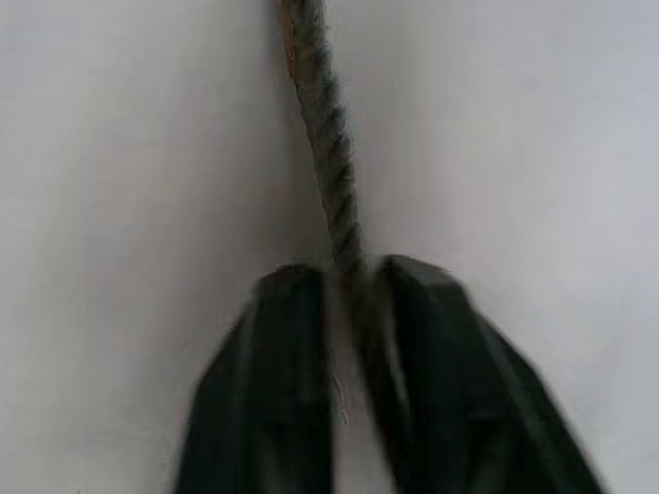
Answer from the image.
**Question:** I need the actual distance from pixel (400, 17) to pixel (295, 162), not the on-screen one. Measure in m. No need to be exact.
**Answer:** 0.03 metres or so.

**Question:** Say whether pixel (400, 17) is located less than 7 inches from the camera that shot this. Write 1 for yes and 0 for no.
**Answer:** 1

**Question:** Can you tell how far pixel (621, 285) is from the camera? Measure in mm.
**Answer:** Maybe 98 millimetres.

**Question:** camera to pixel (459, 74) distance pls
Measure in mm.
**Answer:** Close to 93 millimetres.

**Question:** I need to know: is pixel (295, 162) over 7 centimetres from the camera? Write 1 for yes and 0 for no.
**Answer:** 1

